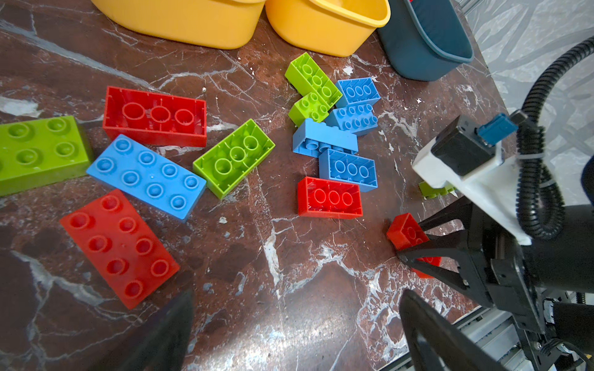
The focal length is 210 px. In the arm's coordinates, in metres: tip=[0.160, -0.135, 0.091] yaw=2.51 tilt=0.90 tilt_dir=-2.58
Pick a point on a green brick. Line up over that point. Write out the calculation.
Green brick: at (232, 159)
Going straight down, the gripper lands at: (247, 287)
Offset right in the picture ≈ -0.025 m
Offset up in the picture ≈ 0.093 m
Picture right, in the arm's axes = (cos(yaw), sin(yaw)) = (cos(2.51), sin(2.51)) = (-0.807, 0.590)
Picture up, in the arm's axes = (-sin(yaw), cos(yaw)) = (-0.590, -0.807)
Move = offset right × picture right + offset up × picture up = -0.025 × (-0.807, 0.590) + 0.093 × (-0.590, -0.807) = (-0.035, -0.090) m
Target = tip + move = (0.160, -0.135) + (-0.035, -0.090) = (0.125, -0.225) m
Length of the move = √((-0.035)² + (-0.090)²) = 0.097 m
Lined up to begin with (within 0.02 m)? 0.097 ≥ 0.02, so no
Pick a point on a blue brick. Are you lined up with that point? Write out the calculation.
Blue brick: at (128, 166)
Going straight down, the gripper lands at: (247, 287)
Offset right in the picture ≈ -0.091 m
Offset up in the picture ≈ 0.076 m
Picture right, in the arm's axes = (cos(yaw), sin(yaw)) = (cos(2.51), sin(2.51)) = (-0.807, 0.590)
Picture up, in the arm's axes = (-sin(yaw), cos(yaw)) = (-0.590, -0.807)
Move = offset right × picture right + offset up × picture up = -0.091 × (-0.807, 0.590) + 0.076 × (-0.590, -0.807) = (0.029, -0.115) m
Target = tip + move = (0.160, -0.135) + (0.029, -0.115) = (0.189, -0.250) m
Length of the move = √(0.029² + (-0.115)²) = 0.119 m
Lined up (within 0.02 m)? 0.119 ≥ 0.02, so no
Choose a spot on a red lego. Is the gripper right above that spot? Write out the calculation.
Red lego: at (114, 237)
Going straight down, the gripper lands at: (247, 287)
Offset right in the picture ≈ -0.089 m
Offset up in the picture ≈ 0.032 m
Picture right, in the arm's axes = (cos(yaw), sin(yaw)) = (cos(2.51), sin(2.51)) = (-0.807, 0.590)
Picture up, in the arm's axes = (-sin(yaw), cos(yaw)) = (-0.590, -0.807)
Move = offset right × picture right + offset up × picture up = -0.089 × (-0.807, 0.590) + 0.032 × (-0.590, -0.807) = (0.053, -0.078) m
Target = tip + move = (0.160, -0.135) + (0.053, -0.078) = (0.213, -0.213) m
Length of the move = √(0.053² + (-0.078)²) = 0.094 m
Lined up (within 0.02 m)? 0.094 ≥ 0.02, so no
